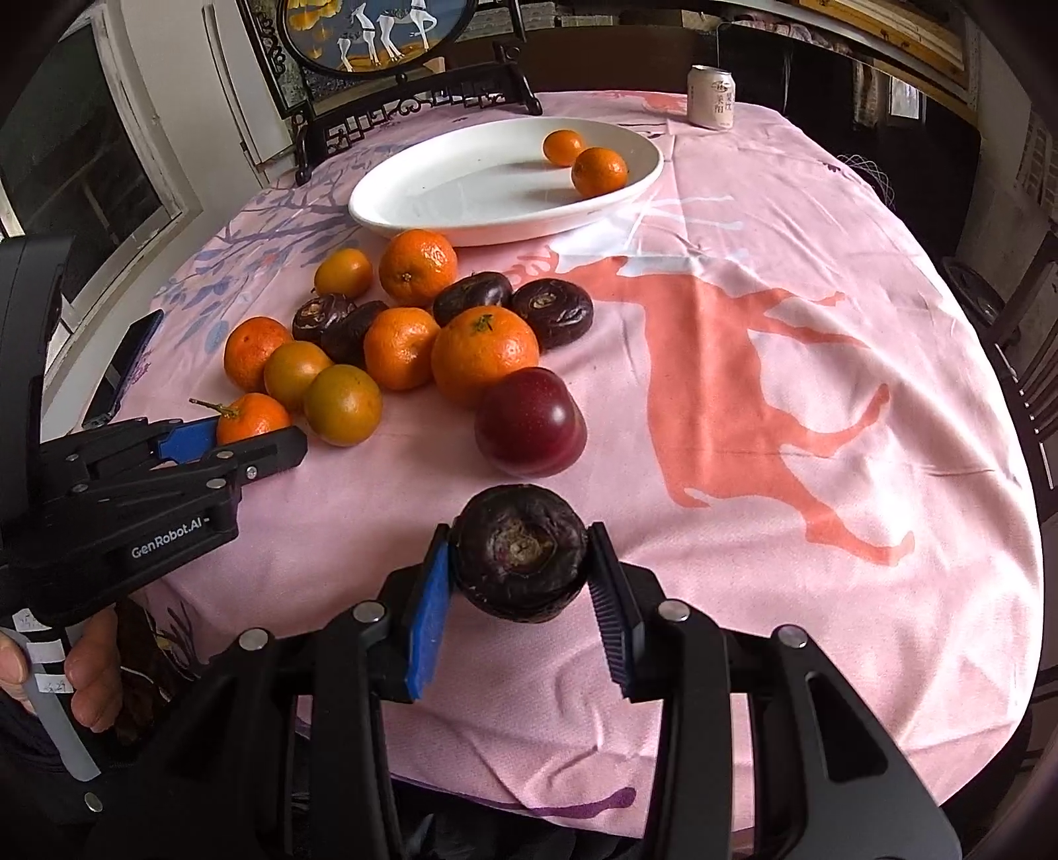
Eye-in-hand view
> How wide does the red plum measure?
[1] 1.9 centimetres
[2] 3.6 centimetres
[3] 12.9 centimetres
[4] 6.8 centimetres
[2]
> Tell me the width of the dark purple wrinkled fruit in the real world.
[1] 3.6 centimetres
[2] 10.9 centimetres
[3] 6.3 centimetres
[1]
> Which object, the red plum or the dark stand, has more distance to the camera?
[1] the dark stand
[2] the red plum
[1]
